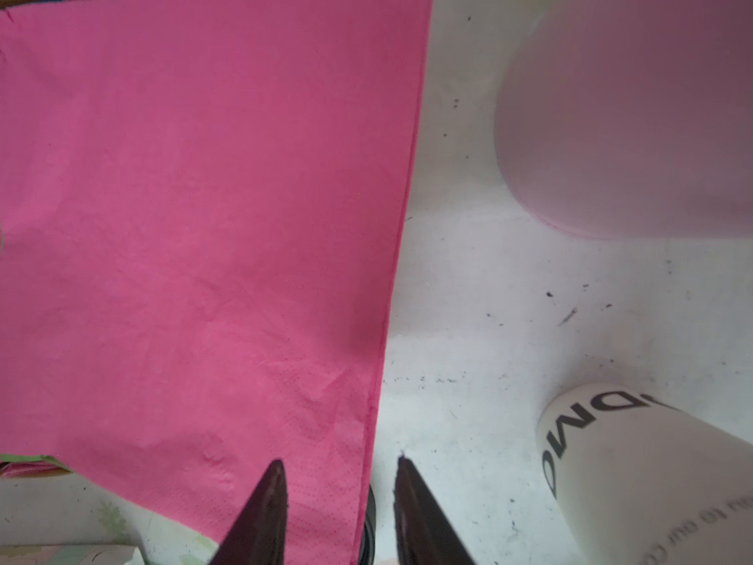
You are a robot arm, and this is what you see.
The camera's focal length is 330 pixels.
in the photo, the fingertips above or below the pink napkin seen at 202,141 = below
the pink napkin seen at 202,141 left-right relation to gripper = left
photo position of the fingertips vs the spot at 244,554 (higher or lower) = higher
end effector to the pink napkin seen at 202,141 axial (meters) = 0.094
